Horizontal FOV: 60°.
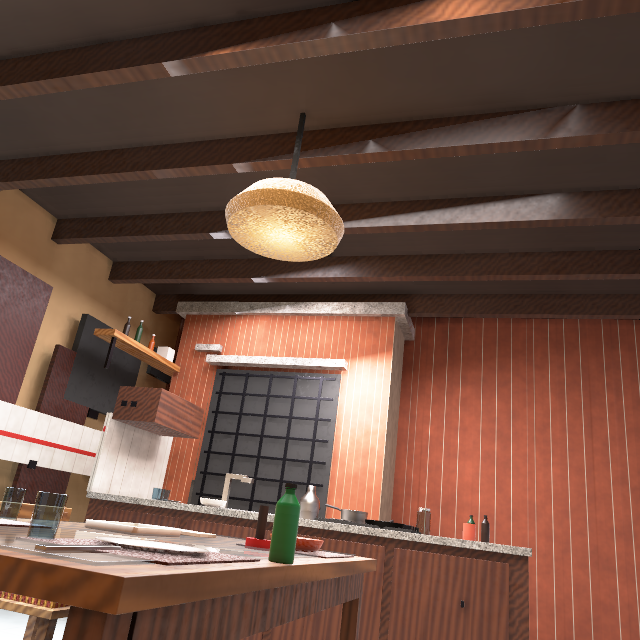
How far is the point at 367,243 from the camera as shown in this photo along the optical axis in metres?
4.928

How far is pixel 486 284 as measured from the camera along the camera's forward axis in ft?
17.694

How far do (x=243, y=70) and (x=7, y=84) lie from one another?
1.404m

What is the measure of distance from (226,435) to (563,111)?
4181 millimetres

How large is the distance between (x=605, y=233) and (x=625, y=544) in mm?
2864

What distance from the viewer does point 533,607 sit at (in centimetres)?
503.0

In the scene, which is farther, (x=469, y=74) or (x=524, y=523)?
(x=524, y=523)

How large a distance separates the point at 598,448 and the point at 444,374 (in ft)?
5.406

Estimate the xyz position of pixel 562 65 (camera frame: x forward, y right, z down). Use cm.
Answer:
(289.8, 127.6, -133.9)

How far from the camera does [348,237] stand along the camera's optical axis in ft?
15.977

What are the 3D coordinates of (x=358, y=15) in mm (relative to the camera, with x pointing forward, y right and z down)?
(2653, 186, -1467)

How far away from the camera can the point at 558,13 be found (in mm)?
2386

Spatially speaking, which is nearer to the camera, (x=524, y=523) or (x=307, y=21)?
(x=307, y=21)

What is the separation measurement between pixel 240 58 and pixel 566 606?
518.6 cm

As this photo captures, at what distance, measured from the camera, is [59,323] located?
5.271 metres

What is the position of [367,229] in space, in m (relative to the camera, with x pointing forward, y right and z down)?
(4.274, 0.369, -0.703)

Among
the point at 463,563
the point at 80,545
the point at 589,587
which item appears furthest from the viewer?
the point at 589,587

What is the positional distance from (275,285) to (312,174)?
2.152m

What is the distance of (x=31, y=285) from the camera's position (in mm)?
4723

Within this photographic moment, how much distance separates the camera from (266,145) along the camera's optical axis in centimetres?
367.2

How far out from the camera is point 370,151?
11.200 ft

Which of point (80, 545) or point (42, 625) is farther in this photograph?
point (42, 625)

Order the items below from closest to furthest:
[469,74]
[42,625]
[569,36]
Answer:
[42,625] < [569,36] < [469,74]
